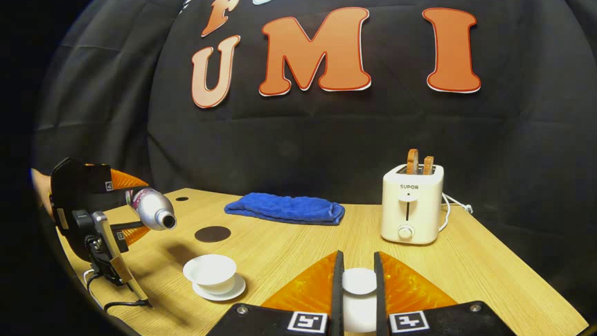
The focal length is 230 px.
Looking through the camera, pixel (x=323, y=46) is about 22in away.
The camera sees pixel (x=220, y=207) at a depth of 29in.
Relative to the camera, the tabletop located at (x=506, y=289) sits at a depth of 6in.
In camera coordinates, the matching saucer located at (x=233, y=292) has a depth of 10in.
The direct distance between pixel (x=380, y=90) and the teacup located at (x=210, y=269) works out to 23in.
